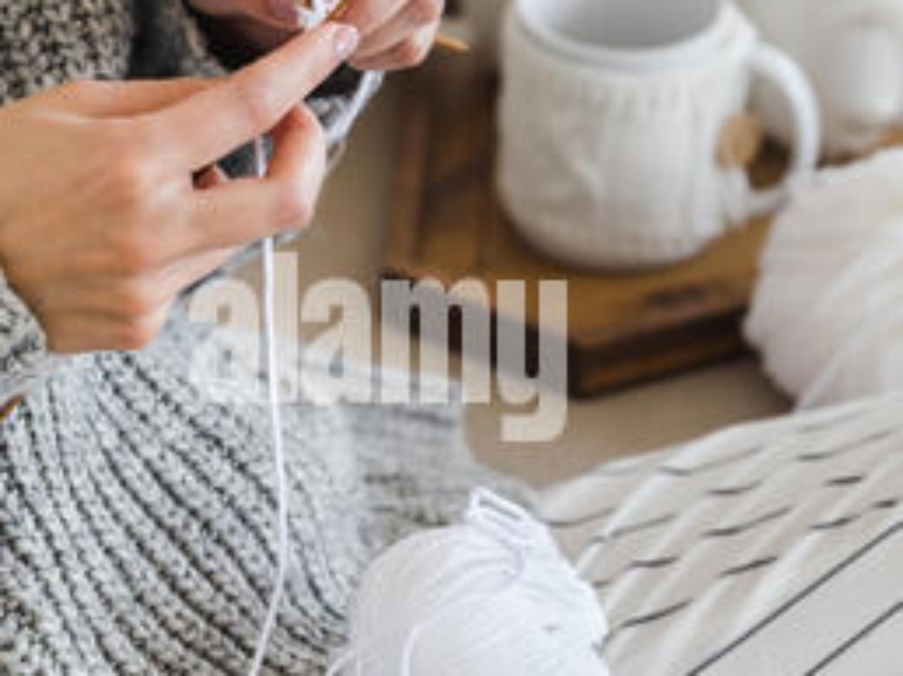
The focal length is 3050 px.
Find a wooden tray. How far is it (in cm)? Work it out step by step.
Location: (495, 250)
Endpoints: (400, 155), (729, 359)
Apparent size = √((729 - 400)² + (359 - 155)²) = 387 px
Actual size ≈ 14.8 cm
Depth = focal length × actual size / apparent size = 3050 × 14.8 / 387 = 116.6 cm
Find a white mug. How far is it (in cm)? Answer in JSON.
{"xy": [635, 110], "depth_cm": 111.4}
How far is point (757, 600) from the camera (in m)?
0.88
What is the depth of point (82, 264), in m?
0.75
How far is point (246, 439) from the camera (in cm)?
86.7
